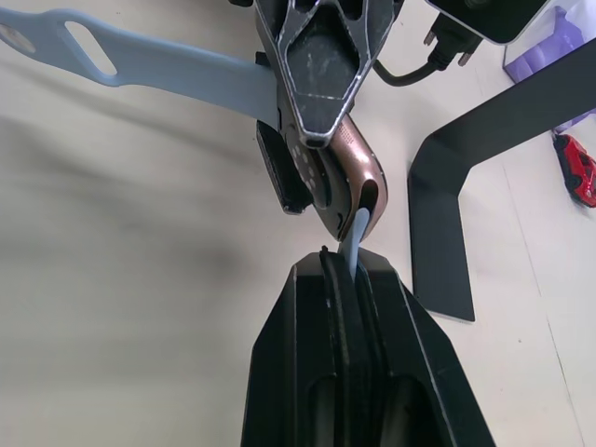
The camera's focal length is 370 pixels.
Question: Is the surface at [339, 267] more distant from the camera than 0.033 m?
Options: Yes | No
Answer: Yes

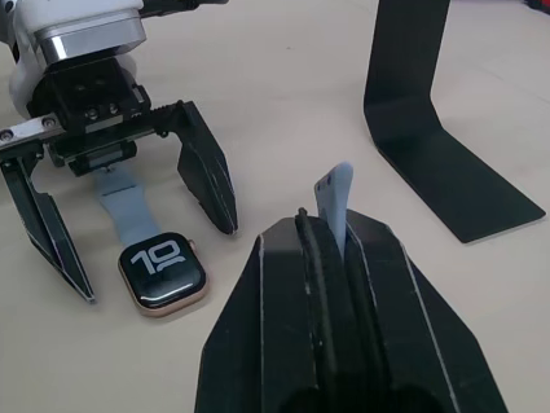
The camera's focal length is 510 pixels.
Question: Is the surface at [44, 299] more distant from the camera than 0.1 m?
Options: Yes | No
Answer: Yes

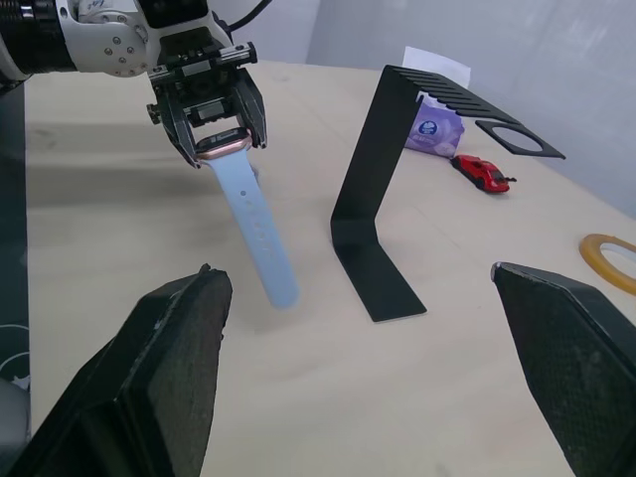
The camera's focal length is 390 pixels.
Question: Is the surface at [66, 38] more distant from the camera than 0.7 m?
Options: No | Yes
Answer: No

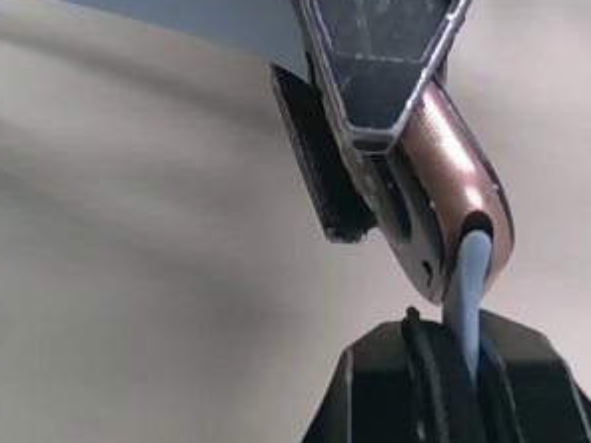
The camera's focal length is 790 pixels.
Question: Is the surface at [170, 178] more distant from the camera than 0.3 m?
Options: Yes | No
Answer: No

